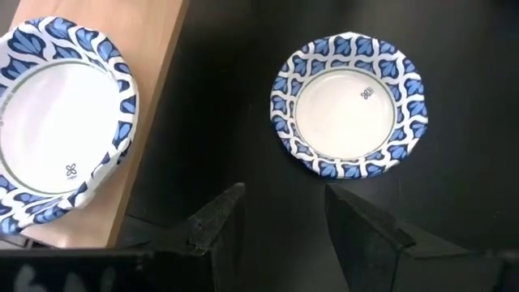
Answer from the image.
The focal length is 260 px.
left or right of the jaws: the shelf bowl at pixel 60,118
Left
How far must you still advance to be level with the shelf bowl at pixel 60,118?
15.3cm
